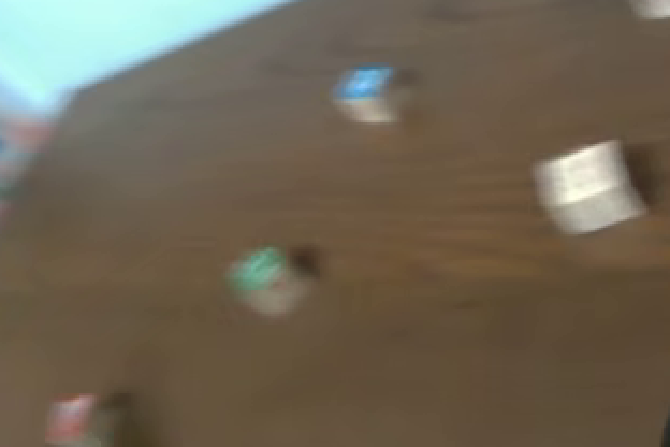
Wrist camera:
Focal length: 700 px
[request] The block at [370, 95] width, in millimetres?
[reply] 51
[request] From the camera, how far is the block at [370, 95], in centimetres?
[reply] 50.1
